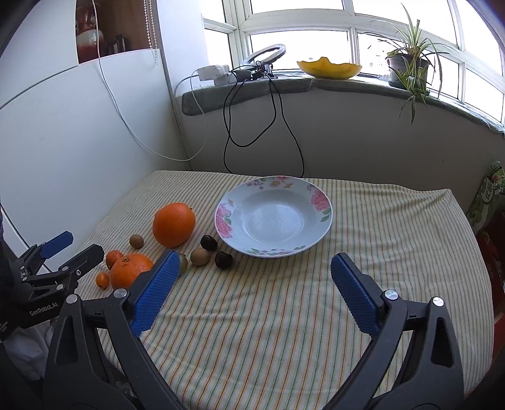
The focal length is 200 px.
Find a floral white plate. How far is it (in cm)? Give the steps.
Location: (269, 217)
Edge pixels: (215, 224), (332, 209)
Span in pixels = √((332 − 215)² + (224 − 209)²) = 118 px
Physical span ≈ 17.1 cm
Distance from the camera = focal length × physical span ÷ span in pixels = 200 × 17.1 ÷ 118 = 29.0 cm
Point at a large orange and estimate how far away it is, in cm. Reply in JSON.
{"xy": [174, 221], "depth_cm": 26.7}
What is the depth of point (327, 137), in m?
0.492
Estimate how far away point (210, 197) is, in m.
0.380
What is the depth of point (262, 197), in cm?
33.8
